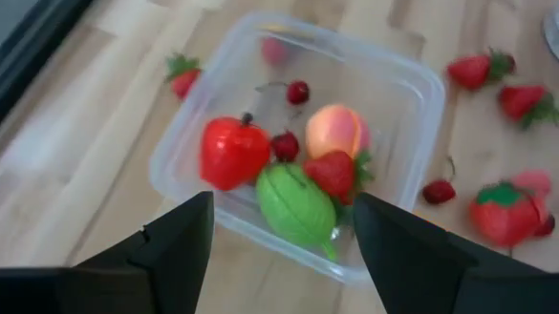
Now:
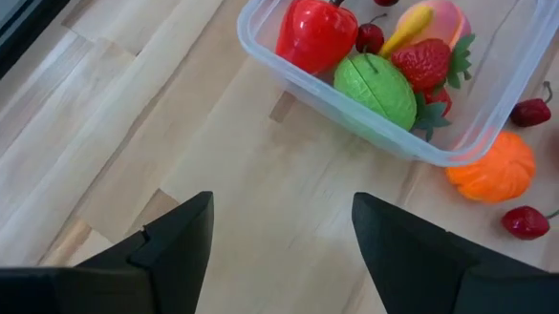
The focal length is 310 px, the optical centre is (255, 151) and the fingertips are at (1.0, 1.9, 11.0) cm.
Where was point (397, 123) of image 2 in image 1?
[314, 249]
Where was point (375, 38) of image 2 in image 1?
[288, 147]
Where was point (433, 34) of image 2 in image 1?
[336, 145]
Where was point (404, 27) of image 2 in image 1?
[311, 138]
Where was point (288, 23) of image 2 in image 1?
[205, 146]
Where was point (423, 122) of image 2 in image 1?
[345, 219]
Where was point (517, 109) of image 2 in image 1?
[426, 191]
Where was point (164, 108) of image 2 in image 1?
[97, 235]
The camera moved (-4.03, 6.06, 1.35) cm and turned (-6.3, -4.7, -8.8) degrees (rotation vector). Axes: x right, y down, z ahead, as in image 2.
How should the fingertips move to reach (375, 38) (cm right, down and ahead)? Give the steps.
Same point in image 1: (288, 147)
Lens distortion: small
With the camera's turn undone = (288, 147) rotated by (6.3, 4.7, 8.8) degrees = (317, 120)
Parallax in y = 120 − 38 = 82 px
Pixels from centre = 120 − 151 = -31 px
Depth = (focal length × move down − pixels from centre × move ahead) / parallax = (310 × 6.06 − (-31) × 1.35) / 82 = (1878.6 − (-41.85)) / 82 = 1920.45 / 82 = 23.4 cm
Right of the camera = (x − centre x) × depth / focal length = (375 − 255) × 23.4 / 310 = 9.1 cm
Down from the camera = (y − centre y) × depth / focal length = (38 − 151) × 23.4 / 310 = -8.5 cm
Offset = (right, down, depth) − fingertips = (9.1, -8.5, 23.4) − (1.0, 1.9, 11.0) = (8.1, -10.4, 12.4) cm
Would closing now pinch that exact spot? no
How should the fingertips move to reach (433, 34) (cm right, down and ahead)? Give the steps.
Same point in image 1: (336, 145)
Lens distortion: small
With the camera's turn undone = (336, 145) rotated by (6.3, 4.7, 8.8) degrees = (367, 125)
Parallax in y = 125 − 34 = 91 px
Pixels from centre = 125 − 151 = -26 px
Depth = (focal length × move down − pixels from centre × move ahead) / parallax = (310 × 6.06 − (-26) × 1.35) / 91 = (1878.6 − (-35.1)) / 91 = 1913.7 / 91 = 21.0 cm
Right of the camera = (x − centre x) × depth / focal length = (433 − 255) × 21.0 / 310 = 12.1 cm
Down from the camera = (y − centre y) × depth / focal length = (34 − 151) × 21.0 / 310 = -7.9 cm
Offset = (right, down, depth) − fingertips = (12.1, -7.9, 21.0) − (1.0, 1.9, 11.0) = (11.1, -9.8, 10.0) cm
Would closing now pinch that exact spot? no
